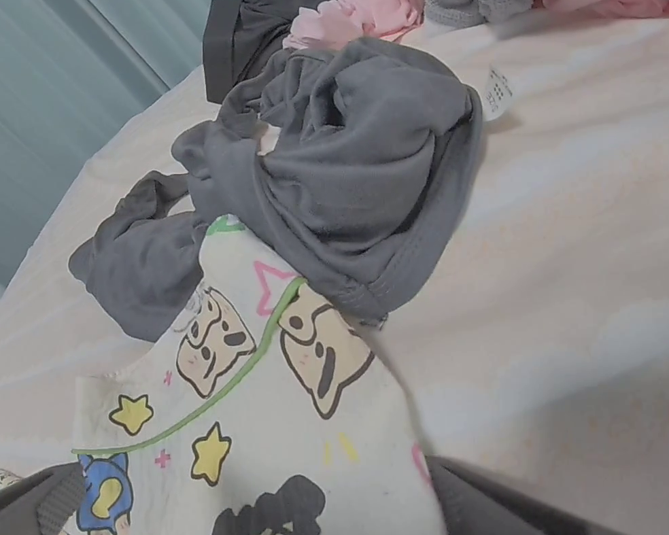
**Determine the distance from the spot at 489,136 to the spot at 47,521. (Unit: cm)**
20.8 cm

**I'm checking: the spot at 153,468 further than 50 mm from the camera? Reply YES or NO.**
YES

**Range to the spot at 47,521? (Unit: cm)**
5.2 cm

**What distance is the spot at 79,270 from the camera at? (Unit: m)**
0.294 m

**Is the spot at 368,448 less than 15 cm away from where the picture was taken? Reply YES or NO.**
YES

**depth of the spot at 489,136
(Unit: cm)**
15.4 cm

